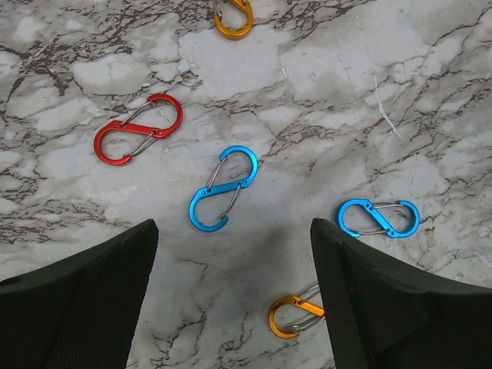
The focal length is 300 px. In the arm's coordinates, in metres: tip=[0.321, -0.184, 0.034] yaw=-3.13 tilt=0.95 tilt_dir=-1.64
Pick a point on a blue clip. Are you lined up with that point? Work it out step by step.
Blue clip: pixel (234, 186)
Spot straight below the gripper: (231, 224)
Gap right in the picture ~ 0.001 m
Gap up in the picture ~ 0.021 m
Picture right, in the arm's axes = (cos(yaw), sin(yaw)) = (cos(-3.13), sin(-3.13)) = (-1.000, -0.012)
Picture up, in the arm's axes = (-sin(yaw), cos(yaw)) = (0.012, -1.000)
Move = gap right * picture right + gap up * picture up = 0.001 * (-1.000, -0.012) + 0.021 * (0.012, -1.000) = (-0.001, -0.021) m
Goal = tip + move = (0.321, -0.184) + (-0.001, -0.021) = (0.320, -0.205) m
Length of the move = sqrt((-0.001)**2 + (-0.021)**2) = 0.021 m
Lined up (within 0.02 m)? 0.021 >= 0.02, so no
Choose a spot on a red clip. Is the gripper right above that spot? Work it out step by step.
Red clip: pixel (152, 132)
Spot straight below the gripper: (231, 224)
Gap right in the picture ~ -0.042 m
Gap up in the picture ~ 0.048 m
Picture right, in the arm's axes = (cos(yaw), sin(yaw)) = (cos(-3.13), sin(-3.13)) = (-1.000, -0.012)
Picture up, in the arm's axes = (-sin(yaw), cos(yaw)) = (0.012, -1.000)
Move = gap right * picture right + gap up * picture up = -0.042 * (-1.000, -0.012) + 0.048 * (0.012, -1.000) = (0.043, -0.047) m
Goal = tip + move = (0.321, -0.184) + (0.043, -0.047) = (0.364, -0.231) m
Length of the move = sqrt(0.043**2 + (-0.047)**2) = 0.064 m
Lined up (within 0.02 m)? 0.064 >= 0.02, so no
